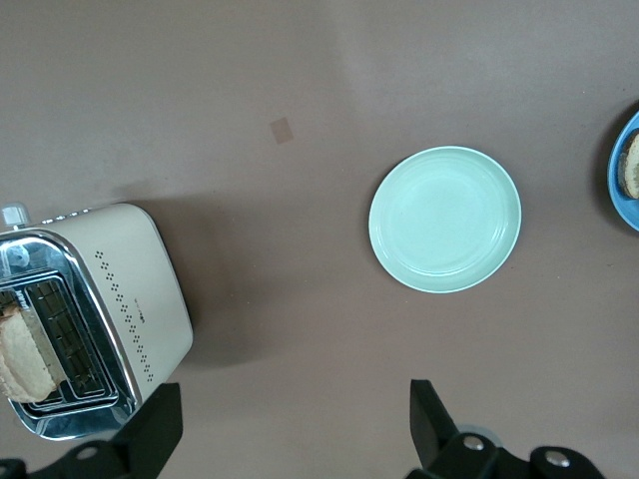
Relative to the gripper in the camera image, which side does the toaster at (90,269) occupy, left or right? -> Left
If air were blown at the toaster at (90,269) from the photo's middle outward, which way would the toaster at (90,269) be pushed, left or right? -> Left
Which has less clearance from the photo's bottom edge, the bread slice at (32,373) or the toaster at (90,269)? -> The bread slice
